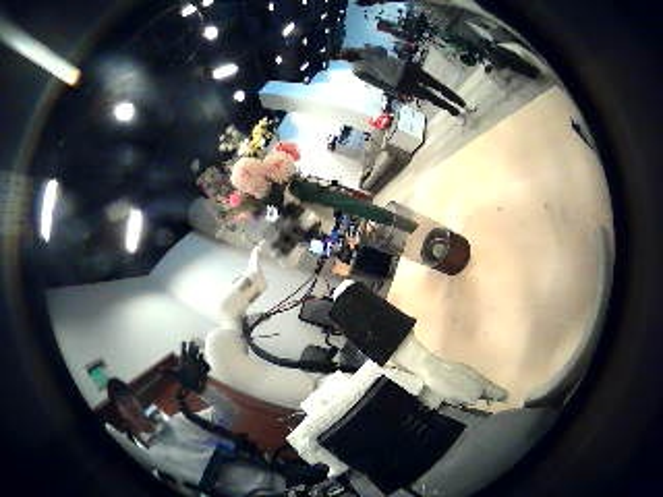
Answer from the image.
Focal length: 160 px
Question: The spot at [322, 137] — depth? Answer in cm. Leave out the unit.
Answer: 413

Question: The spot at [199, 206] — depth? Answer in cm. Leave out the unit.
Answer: 235

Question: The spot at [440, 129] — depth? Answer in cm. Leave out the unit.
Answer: 158

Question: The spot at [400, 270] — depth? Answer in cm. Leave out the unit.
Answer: 66

